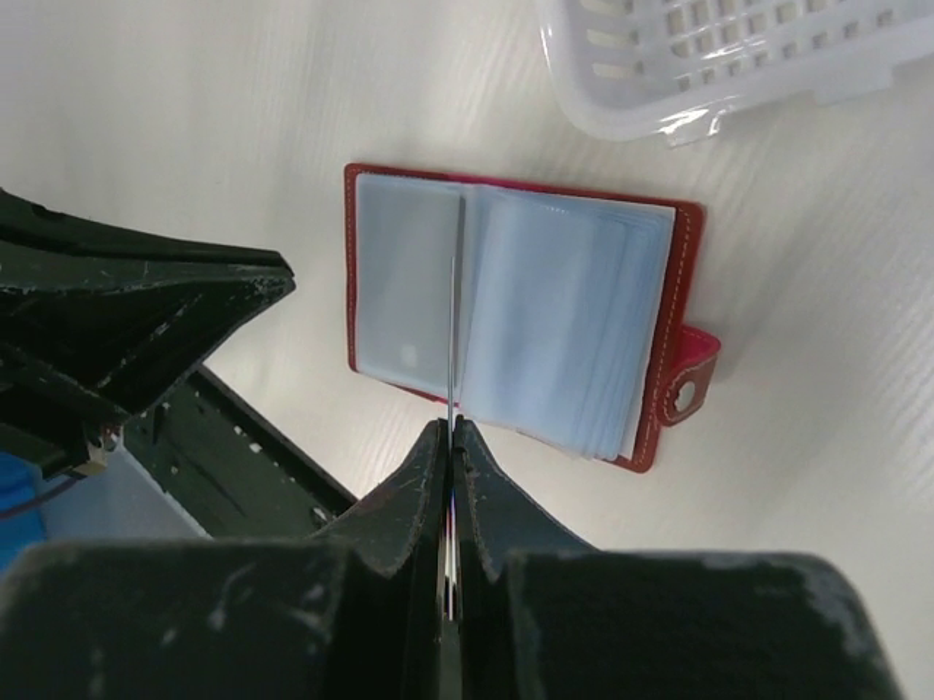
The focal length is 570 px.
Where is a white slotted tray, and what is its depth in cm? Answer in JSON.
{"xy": [639, 66], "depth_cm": 18.4}
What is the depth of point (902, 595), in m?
0.187
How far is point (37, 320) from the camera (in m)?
0.177
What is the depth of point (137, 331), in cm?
20.1
